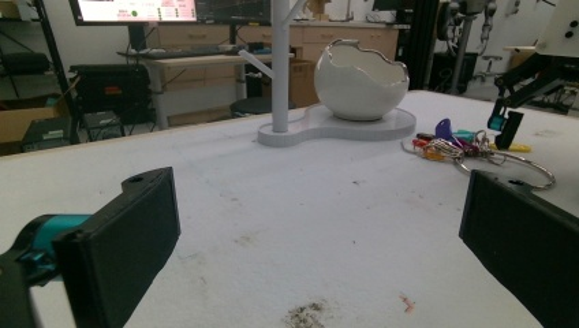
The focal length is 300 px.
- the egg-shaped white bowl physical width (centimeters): 12
